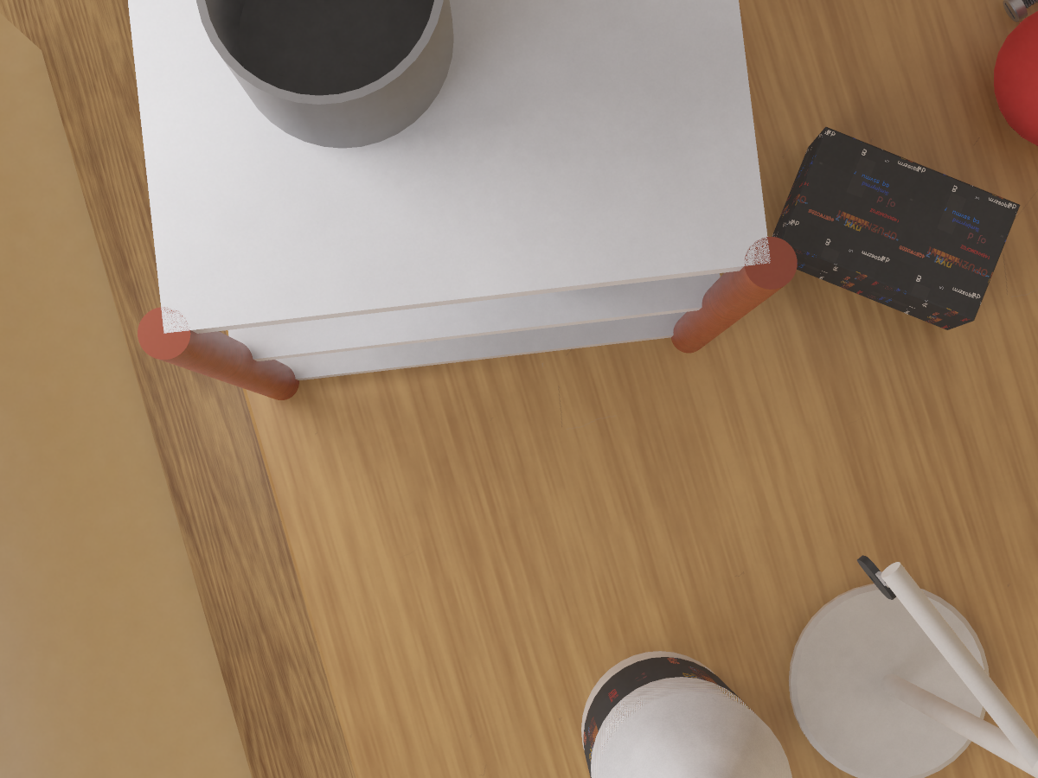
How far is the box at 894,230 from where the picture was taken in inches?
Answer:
43.2 in
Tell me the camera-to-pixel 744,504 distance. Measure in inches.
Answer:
45.7 in
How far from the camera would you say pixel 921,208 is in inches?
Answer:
43.2 in
